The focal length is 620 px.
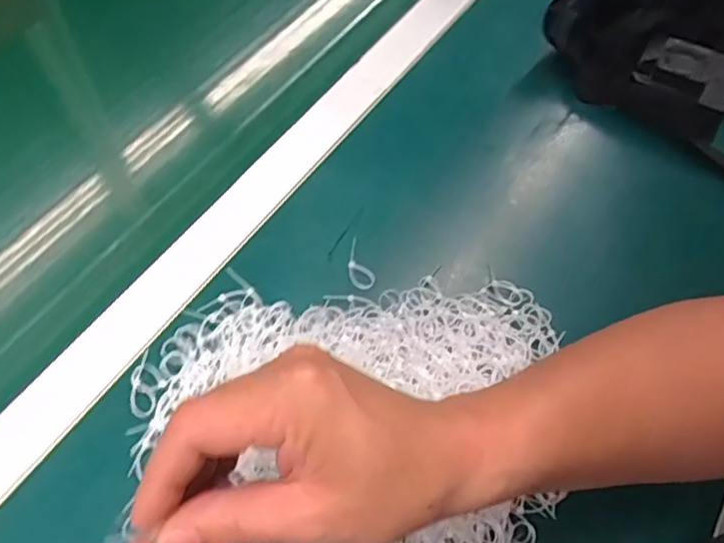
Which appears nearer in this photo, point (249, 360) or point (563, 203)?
point (249, 360)

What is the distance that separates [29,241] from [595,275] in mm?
453

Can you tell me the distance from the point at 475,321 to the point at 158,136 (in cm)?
28.6

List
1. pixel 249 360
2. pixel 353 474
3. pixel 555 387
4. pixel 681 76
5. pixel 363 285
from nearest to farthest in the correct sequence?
pixel 353 474 < pixel 555 387 < pixel 249 360 < pixel 363 285 < pixel 681 76

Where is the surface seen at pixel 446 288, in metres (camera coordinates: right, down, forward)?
(0.059, 0.012, 0.429)

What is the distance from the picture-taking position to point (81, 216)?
0.451 m

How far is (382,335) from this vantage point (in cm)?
38.5

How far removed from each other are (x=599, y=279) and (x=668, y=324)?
226 millimetres

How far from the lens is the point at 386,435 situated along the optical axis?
0.751 feet

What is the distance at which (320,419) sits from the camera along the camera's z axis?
0.221m

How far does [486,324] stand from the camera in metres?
0.401

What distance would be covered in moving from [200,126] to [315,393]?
1.064 feet

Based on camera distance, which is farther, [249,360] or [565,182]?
[565,182]

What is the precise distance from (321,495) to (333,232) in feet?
0.823

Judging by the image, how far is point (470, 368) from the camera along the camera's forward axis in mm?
379

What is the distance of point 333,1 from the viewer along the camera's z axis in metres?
0.561

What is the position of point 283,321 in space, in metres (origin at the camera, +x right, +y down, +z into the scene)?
(-0.050, 0.032, 0.392)

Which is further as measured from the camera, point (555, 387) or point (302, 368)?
point (555, 387)

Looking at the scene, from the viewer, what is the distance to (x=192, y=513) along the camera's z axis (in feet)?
0.765

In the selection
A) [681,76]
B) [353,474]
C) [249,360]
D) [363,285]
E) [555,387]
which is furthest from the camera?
[681,76]

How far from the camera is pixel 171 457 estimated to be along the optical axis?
0.725ft

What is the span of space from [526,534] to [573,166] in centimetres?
28.9

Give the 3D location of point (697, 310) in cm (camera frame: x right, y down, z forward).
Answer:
(18.1, 2.1, 33.5)
